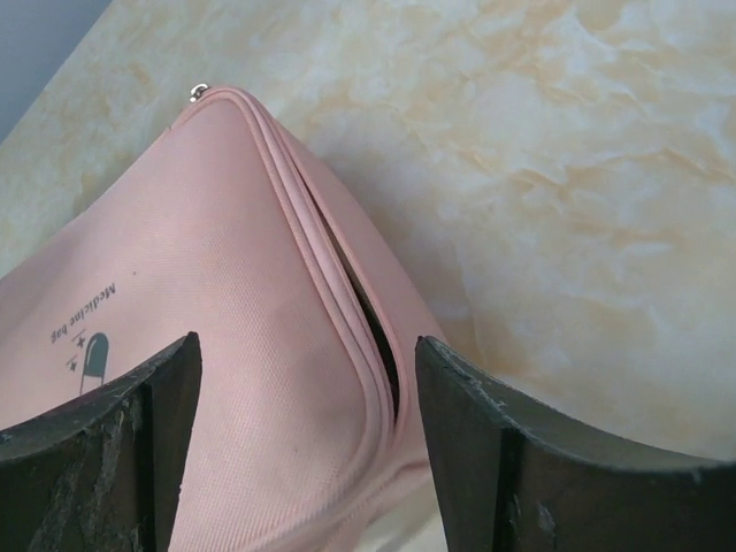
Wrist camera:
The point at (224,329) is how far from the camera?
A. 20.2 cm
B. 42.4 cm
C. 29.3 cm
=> A
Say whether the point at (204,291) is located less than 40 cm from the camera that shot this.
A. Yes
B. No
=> A
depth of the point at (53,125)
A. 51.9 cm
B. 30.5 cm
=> A
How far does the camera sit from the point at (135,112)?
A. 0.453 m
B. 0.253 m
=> A
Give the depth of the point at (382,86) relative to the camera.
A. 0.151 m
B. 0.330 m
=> B
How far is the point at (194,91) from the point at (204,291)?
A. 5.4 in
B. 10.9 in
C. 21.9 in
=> B
